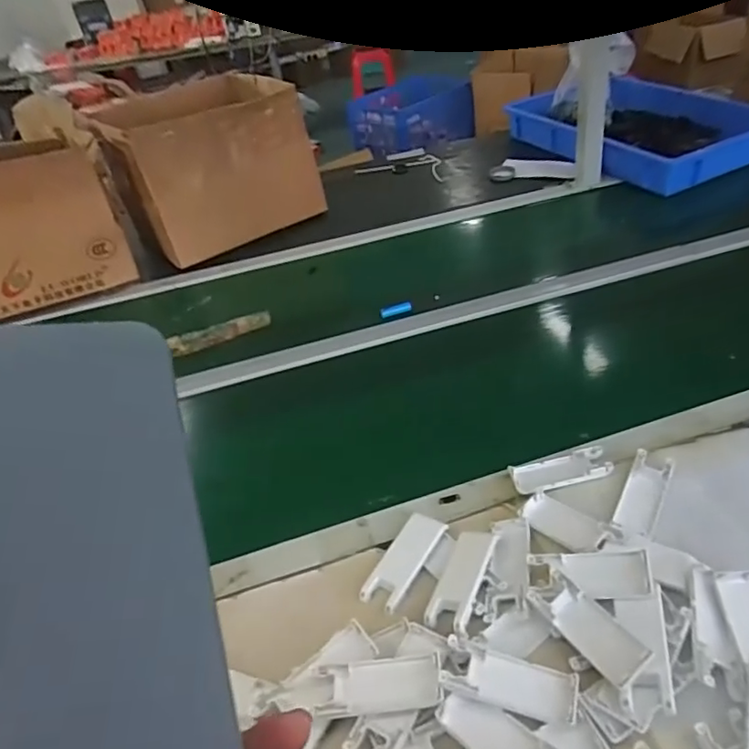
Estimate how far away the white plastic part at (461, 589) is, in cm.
53.3
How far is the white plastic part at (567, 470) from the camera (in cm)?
62.0
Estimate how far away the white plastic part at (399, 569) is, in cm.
56.1
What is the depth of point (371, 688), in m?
0.450
